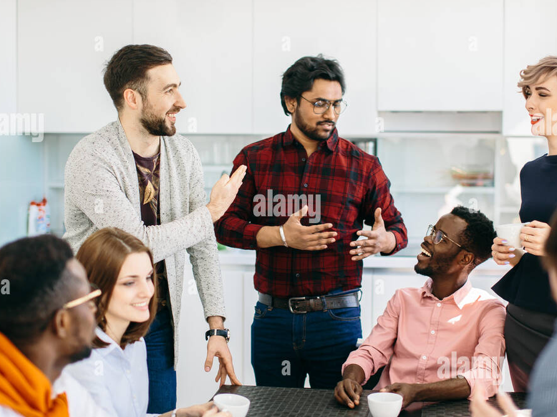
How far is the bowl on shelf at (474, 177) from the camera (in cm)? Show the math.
Edge pixels: (450, 176), (493, 176)
Actual size ≈ 26.5 cm
Apparent size = 493 - 450 = 43 px
Focal length ≈ 690 px
Distance = focal length * actual size / apparent size = 690 * 26.5 / 43 = 425.2 cm
